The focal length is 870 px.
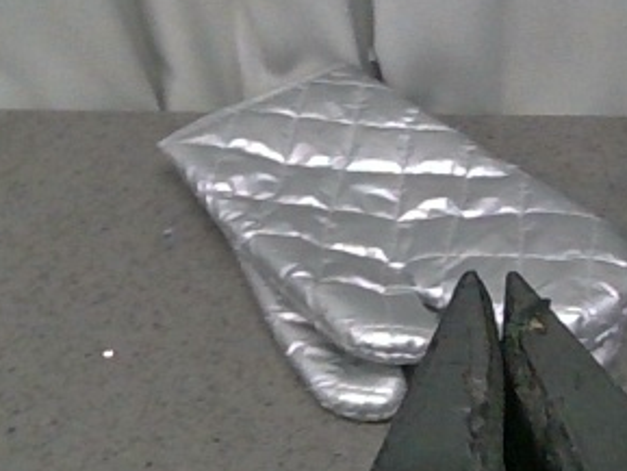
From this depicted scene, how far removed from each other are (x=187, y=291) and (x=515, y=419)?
41.2cm

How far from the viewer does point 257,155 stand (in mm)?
520

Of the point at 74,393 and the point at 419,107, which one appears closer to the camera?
the point at 74,393

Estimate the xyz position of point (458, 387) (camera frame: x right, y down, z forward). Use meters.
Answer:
(0.013, 0.014, 0.079)

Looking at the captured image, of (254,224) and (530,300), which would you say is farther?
(254,224)

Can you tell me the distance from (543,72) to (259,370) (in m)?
0.29

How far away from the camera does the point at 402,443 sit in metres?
0.07

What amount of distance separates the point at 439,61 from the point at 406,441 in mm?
522

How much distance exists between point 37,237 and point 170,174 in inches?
3.55

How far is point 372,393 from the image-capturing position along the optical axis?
40.9 cm

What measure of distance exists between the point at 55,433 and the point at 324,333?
0.430ft

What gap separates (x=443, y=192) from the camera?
48.8 centimetres

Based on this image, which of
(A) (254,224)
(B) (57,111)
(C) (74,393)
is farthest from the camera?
(B) (57,111)

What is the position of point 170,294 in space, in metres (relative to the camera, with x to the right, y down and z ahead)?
(-0.077, 0.031, 0.486)

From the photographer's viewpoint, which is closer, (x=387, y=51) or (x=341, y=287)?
(x=341, y=287)

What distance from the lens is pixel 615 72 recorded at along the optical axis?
574mm

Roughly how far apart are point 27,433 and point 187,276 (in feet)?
0.39

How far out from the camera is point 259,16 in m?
0.57

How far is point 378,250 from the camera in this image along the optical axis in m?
0.46

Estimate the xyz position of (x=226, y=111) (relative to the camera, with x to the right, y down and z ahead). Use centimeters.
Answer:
(-5.4, -7.9, 55.3)

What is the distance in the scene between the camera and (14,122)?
2.030ft

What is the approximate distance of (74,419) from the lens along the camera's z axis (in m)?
0.42

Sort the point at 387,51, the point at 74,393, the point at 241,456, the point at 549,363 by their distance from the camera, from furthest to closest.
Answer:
the point at 387,51, the point at 74,393, the point at 241,456, the point at 549,363
